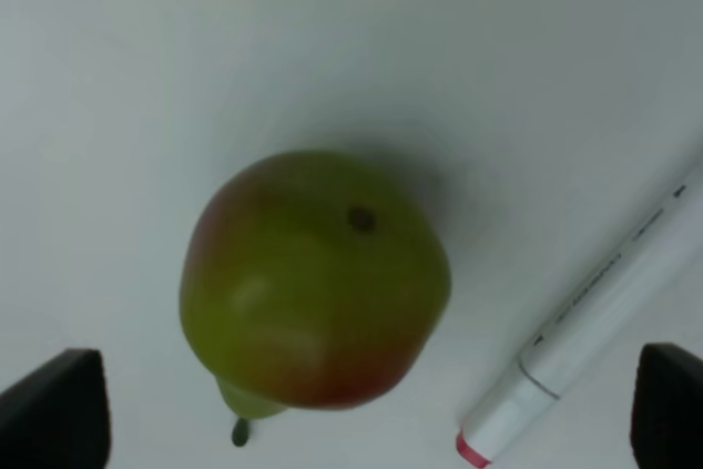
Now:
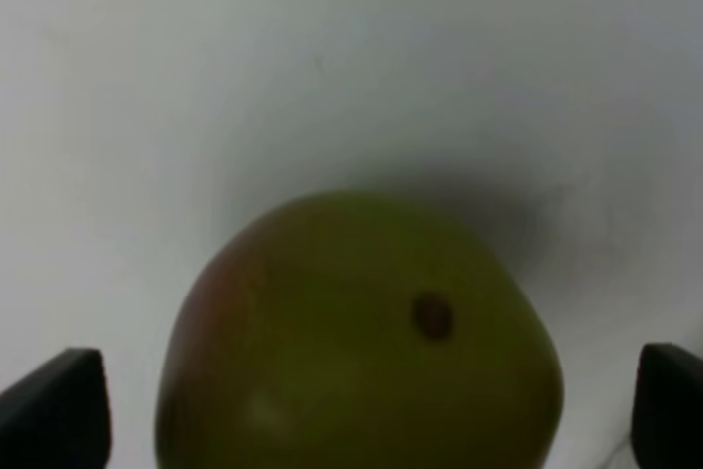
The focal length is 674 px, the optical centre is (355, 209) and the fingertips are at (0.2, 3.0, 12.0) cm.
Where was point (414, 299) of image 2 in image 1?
[349, 209]
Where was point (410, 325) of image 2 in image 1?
[346, 223]
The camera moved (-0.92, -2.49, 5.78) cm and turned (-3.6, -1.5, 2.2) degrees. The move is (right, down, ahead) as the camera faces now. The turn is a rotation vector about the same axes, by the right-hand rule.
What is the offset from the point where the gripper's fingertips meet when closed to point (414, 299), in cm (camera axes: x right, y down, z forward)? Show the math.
Match in image 1: (349, 209)
Lens distortion: small
Corrected for the turn = (349, 209) rotated by (3.6, 1.5, -2.2) degrees = (366, 166)
Disparity in y = 166 - 299 = -133 px
Pixels from centre = 166 - 209 = -43 px
Depth = (focal length * move down - pixels from centre * move ahead) / disparity = (674 * (-2.49) - (-43) * 5.78) / (-133) = (-1678.26 - (-248.54)) / (-133) = -1429.72 / (-133) = 10.7 cm
Right of the camera = (x - centre x) * depth / focal length = (414 - 355) * 10.7 / 674 = 0.9 cm
Down from the camera = (y - centre y) * depth / focal length = (299 - 209) * 10.7 / 674 = 1.4 cm
Offset = (right, down, depth) - fingertips = (0.9, 1.4, 10.7) - (0.2, 3.0, 12.0) = (0.7, -1.6, -1.3) cm
Between the fingers? no
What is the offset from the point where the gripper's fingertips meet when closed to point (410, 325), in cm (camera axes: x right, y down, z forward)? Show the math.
Match in image 1: (346, 223)
Lens distortion: small
Corrected for the turn = (346, 223) rotated by (3.6, 1.5, -2.2) degrees = (363, 181)
Disparity in y = 181 - 325 = -144 px
Pixels from centre = 181 - 209 = -28 px
Depth = (focal length * move down - pixels from centre * move ahead) / disparity = (674 * (-2.49) - (-28) * 5.78) / (-144) = (-1678.26 - (-161.84)) / (-144) = -1516.42 / (-144) = 10.5 cm
Right of the camera = (x - centre x) * depth / focal length = (410 - 355) * 10.5 / 674 = 0.9 cm
Down from the camera = (y - centre y) * depth / focal length = (325 - 209) * 10.5 / 674 = 1.8 cm
Offset = (right, down, depth) - fingertips = (0.9, 1.8, 10.5) - (0.2, 3.0, 12.0) = (0.7, -1.2, -1.5) cm
Between the fingers? maybe
